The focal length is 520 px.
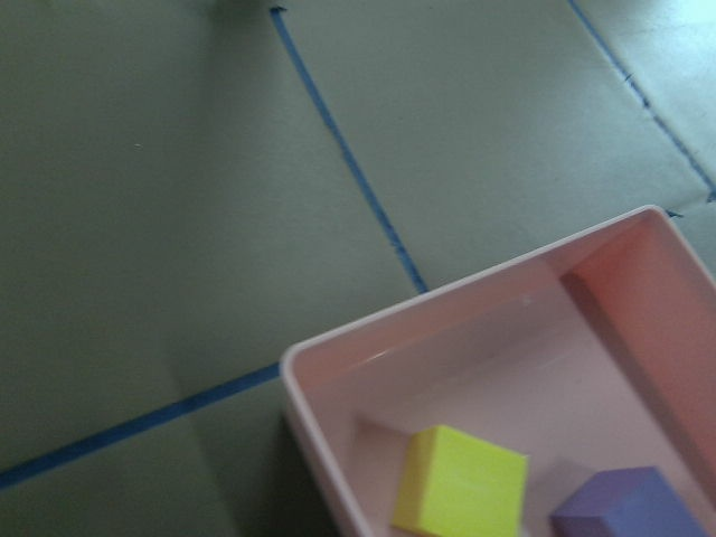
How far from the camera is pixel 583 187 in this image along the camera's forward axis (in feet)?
1.765

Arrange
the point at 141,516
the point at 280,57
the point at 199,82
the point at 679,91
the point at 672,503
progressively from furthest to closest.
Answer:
the point at 679,91, the point at 280,57, the point at 199,82, the point at 672,503, the point at 141,516

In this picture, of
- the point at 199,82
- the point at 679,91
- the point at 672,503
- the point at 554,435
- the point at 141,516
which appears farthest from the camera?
the point at 679,91

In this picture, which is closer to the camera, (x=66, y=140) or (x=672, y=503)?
(x=672, y=503)

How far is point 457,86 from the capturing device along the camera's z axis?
0.554 meters

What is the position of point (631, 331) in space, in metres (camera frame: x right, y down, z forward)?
(0.241, 0.053, 0.458)

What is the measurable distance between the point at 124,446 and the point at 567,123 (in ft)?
1.734

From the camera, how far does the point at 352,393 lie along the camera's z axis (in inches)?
15.11

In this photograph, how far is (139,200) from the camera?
1.342 ft

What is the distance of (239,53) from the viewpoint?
49.8cm

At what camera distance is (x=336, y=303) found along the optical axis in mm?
413

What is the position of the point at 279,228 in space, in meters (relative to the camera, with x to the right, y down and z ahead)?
(-0.066, -0.035, 0.429)

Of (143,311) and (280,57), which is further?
(280,57)

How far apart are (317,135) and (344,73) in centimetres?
8.8

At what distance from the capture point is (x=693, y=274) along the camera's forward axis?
0.395 m

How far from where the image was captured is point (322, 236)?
17.19 inches

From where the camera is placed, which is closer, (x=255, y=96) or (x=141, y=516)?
(x=141, y=516)

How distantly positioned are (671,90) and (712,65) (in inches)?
4.31

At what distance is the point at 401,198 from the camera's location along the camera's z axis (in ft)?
1.553

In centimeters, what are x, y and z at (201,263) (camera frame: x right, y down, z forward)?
(-12.0, -0.6, 40.0)

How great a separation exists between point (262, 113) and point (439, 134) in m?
0.174

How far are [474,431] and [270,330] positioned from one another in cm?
17.3

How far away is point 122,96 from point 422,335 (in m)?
0.323
